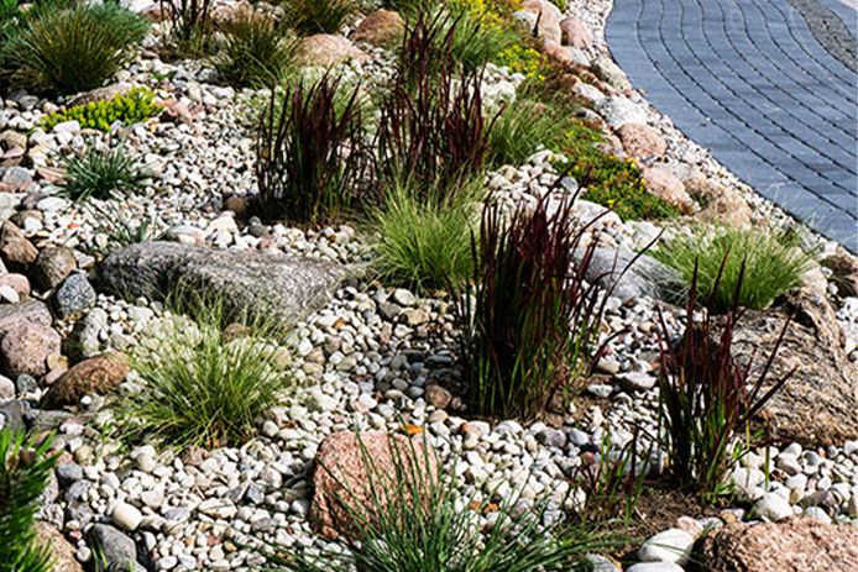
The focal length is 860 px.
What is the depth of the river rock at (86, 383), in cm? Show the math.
Opposite edges: (41, 399), (130, 366)
Physical size ≈ 35.3 cm
Size in pixels = sqrt((130 - 41)^2 + (399 - 366)^2) = 95 px
Distance from the camera = focal length * physical size / size in pixels = 860 * 35.3 / 95 = 319.6 cm
